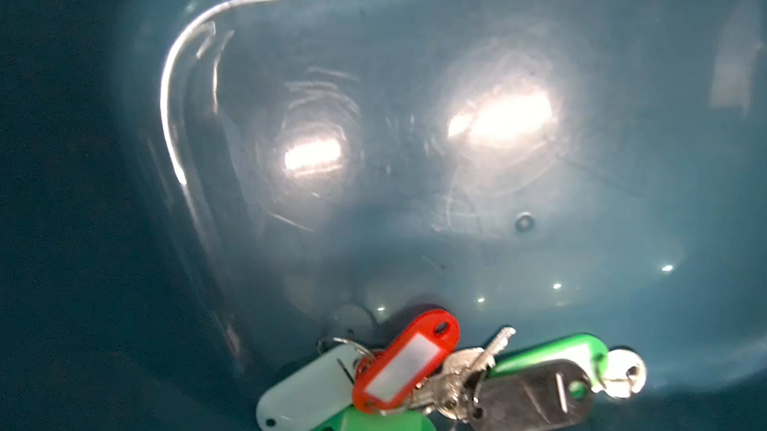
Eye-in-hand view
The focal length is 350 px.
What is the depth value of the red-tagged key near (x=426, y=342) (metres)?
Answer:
0.132 metres
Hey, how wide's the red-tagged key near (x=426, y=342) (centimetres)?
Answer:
1.8 centimetres
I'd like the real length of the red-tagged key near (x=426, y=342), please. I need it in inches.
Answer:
2.0 inches
